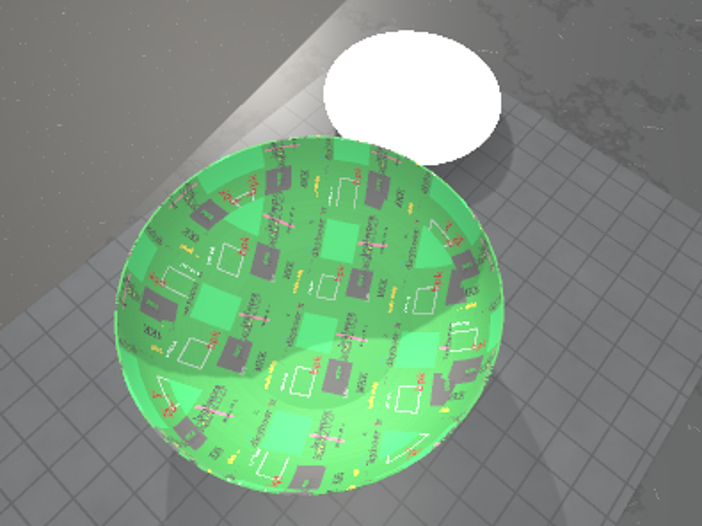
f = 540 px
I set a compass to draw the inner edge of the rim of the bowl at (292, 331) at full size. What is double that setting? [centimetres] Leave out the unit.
23
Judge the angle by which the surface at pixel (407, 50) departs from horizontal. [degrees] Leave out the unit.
32
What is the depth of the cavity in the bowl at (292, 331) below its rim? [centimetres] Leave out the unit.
7
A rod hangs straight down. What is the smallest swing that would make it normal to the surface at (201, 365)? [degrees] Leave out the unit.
36
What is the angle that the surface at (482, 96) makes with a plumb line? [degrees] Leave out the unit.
57
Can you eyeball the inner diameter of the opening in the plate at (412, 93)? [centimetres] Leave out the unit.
15
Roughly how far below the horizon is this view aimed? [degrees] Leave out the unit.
64
